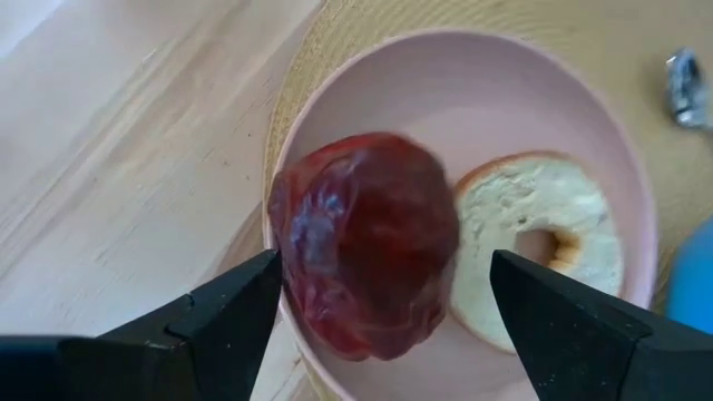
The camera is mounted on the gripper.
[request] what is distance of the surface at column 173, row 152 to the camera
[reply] 17.6 cm
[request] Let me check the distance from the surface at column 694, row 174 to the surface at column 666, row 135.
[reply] 3.1 cm
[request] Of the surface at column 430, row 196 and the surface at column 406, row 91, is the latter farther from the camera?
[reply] yep
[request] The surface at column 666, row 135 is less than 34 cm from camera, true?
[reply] yep
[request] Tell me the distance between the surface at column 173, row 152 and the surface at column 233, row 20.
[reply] 7.6 cm
